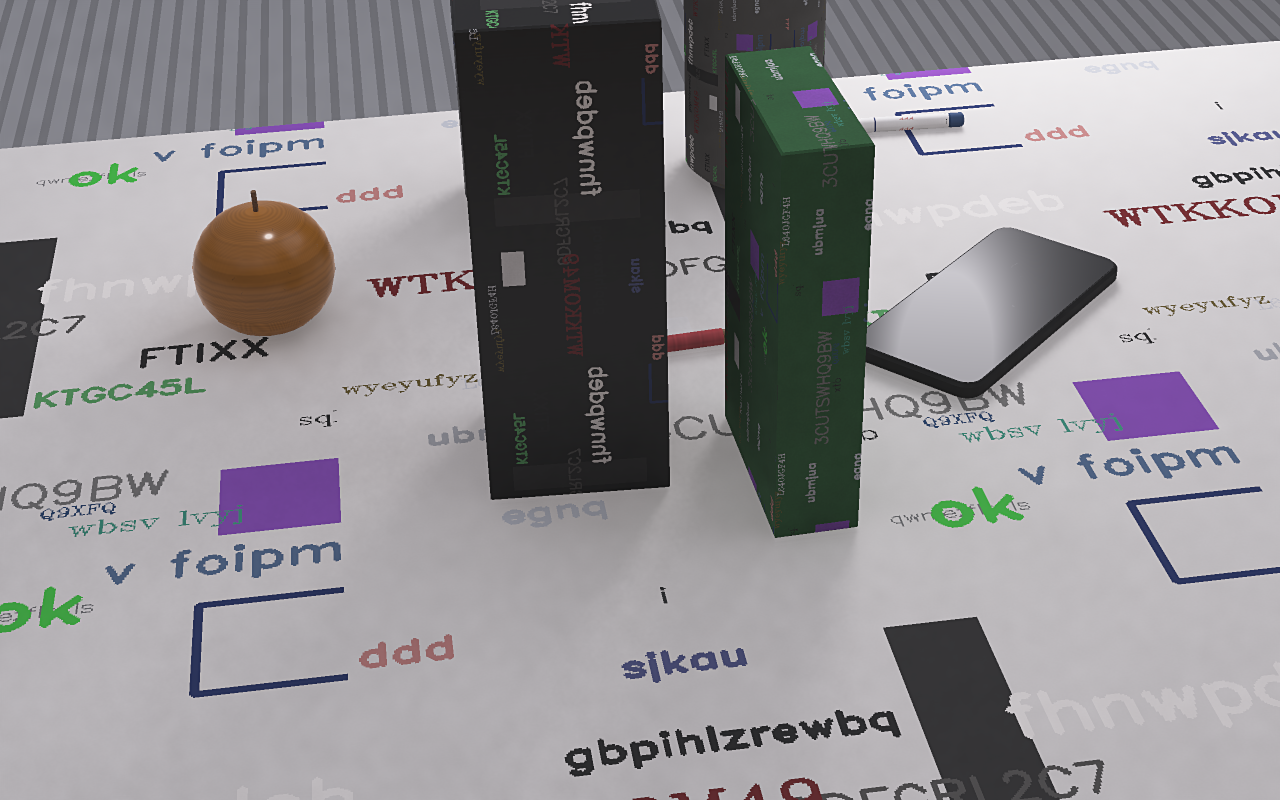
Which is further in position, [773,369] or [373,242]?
[373,242]

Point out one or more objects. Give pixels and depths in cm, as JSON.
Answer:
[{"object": "box", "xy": [567, 240], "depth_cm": 77.8}, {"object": "pen", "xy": [912, 122], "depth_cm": 112.1}]

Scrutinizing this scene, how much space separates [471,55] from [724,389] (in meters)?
0.235

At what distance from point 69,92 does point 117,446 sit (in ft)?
7.793

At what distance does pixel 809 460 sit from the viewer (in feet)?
2.618

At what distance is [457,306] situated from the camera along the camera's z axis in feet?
3.203

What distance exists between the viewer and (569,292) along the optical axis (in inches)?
31.15

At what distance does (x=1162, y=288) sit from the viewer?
3.199ft

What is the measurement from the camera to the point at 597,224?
77.6 cm

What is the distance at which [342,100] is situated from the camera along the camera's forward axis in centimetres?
306.6

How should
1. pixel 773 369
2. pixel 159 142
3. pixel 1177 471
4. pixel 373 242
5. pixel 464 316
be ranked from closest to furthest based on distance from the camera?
pixel 773 369 → pixel 1177 471 → pixel 464 316 → pixel 373 242 → pixel 159 142

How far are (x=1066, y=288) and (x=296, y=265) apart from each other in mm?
362

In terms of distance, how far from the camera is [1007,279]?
0.969 m

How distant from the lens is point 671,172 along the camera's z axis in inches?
42.89

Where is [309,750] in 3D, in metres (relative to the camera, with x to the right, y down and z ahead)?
(-0.118, 0.125, 0.720)

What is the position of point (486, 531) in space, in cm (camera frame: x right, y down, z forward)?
(-6.3, 5.4, 82.5)

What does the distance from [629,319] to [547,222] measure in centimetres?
5.5

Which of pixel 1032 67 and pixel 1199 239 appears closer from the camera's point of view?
pixel 1199 239
